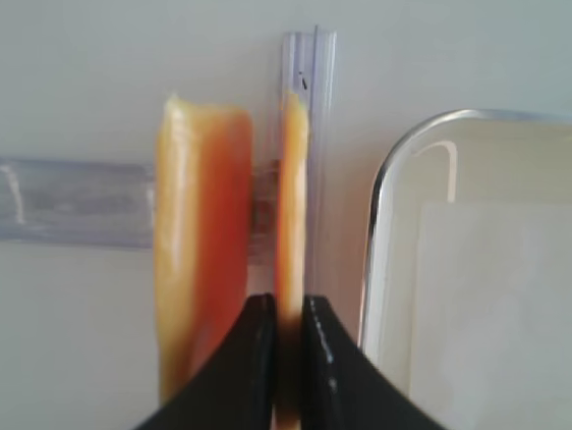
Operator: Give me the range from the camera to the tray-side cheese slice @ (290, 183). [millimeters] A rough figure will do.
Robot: 103 mm.
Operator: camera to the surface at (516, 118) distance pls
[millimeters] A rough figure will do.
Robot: 177 mm.
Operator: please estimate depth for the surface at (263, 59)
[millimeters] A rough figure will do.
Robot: 183 mm.
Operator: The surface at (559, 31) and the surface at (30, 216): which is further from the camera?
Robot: The surface at (30, 216).
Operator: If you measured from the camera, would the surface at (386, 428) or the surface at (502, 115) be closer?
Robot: The surface at (386, 428).
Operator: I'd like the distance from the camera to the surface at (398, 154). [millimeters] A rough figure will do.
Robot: 188 mm.
